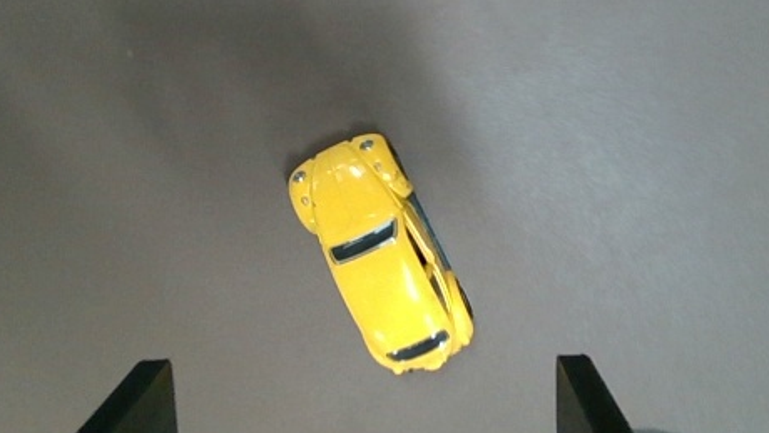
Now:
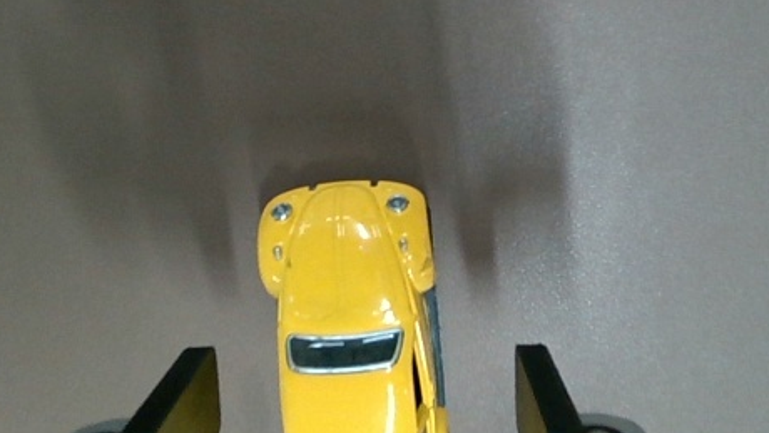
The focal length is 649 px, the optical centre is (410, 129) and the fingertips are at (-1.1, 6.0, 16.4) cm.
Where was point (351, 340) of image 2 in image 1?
[366, 235]
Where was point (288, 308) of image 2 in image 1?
[323, 230]
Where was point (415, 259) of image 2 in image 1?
[390, 176]
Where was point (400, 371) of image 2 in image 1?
[401, 242]
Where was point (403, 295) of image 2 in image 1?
[388, 197]
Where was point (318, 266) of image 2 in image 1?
[332, 200]
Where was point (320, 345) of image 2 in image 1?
[349, 245]
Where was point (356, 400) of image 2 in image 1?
[381, 268]
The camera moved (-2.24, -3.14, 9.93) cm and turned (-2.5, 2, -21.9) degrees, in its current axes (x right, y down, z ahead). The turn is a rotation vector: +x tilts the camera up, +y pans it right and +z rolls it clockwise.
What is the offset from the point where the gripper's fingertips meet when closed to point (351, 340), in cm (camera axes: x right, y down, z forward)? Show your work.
Match in image 1: (366, 235)
Lens distortion: small
Without the rotation = (366, 235) rotated by (2.5, -2, 21.9) degrees = (313, 179)
Shift in y = 179 - 340 = -161 px
Pixels from centre = 179 - 129 = 50 px
Depth = (focal length * move down - pixels from centre * move ahead) / shift = (649 * (-3.14) - 50 * 9.93) / (-161) = (-2037.86 - 496.5) / (-161) = -2534.36 / (-161) = 15.7 cm
Right of the camera = (x - centre x) * depth / focal length = (351 - 410) * 15.7 / 649 = -1.4 cm
Down from the camera = (y - centre y) * depth / focal length = (340 - 129) * 15.7 / 649 = 5.1 cm
Offset = (right, down, depth) - fingertips = (-1.4, 5.1, 15.7) - (-1.1, 6.0, 16.4) = (-0.3, -0.9, -0.7) cm
Between the fingers? yes
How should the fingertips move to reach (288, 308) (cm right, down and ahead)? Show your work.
Match in image 1: (323, 230)
Lens distortion: small
Without the rotation = (323, 230) rotated by (2.5, -2, 21.9) degrees = (275, 158)
Shift in y = 158 - 308 = -150 px
Pixels from centre = 158 - 129 = 29 px
Depth = (focal length * move down - pixels from centre * move ahead) / shift = (649 * (-3.14) - 29 * 9.93) / (-150) = (-2037.86 - 287.97) / (-150) = -2325.83 / (-150) = 15.5 cm
Right of the camera = (x - centre x) * depth / focal length = (288 - 410) * 15.5 / 649 = -2.9 cm
Down from the camera = (y - centre y) * depth / focal length = (308 - 129) * 15.5 / 649 = 4.3 cm
Offset = (right, down, depth) - fingertips = (-2.9, 4.3, 15.5) - (-1.1, 6.0, 16.4) = (-1.8, -1.7, -0.9) cm
Between the fingers? maybe
